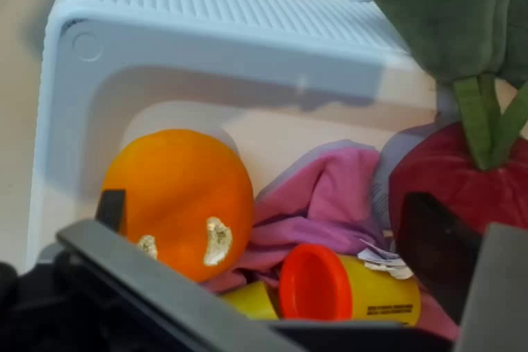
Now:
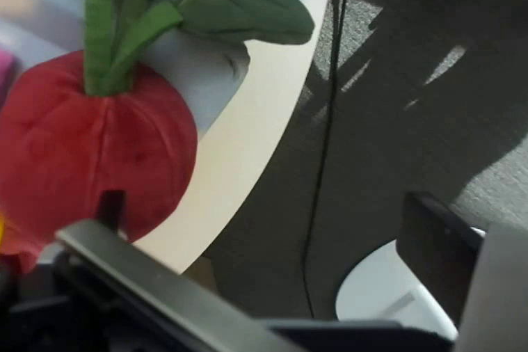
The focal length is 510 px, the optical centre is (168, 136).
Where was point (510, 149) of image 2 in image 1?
out of view
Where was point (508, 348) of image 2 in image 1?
on the gripper
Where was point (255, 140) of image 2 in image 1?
hidden
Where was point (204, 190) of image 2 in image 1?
hidden
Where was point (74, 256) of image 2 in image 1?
on the gripper
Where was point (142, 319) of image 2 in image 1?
on the gripper
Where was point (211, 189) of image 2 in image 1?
hidden
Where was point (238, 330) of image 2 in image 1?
on the gripper
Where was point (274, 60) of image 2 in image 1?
hidden
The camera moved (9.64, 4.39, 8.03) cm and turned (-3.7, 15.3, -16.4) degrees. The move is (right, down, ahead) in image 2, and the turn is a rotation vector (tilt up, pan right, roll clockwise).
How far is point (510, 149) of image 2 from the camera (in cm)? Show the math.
Match in image 1: out of view, so can't triangulate
Depth ~ 146.2 cm
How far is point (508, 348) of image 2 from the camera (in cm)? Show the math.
Match in image 1: it moves with the camera, so can't triangulate
Depth ~ 7.8 cm
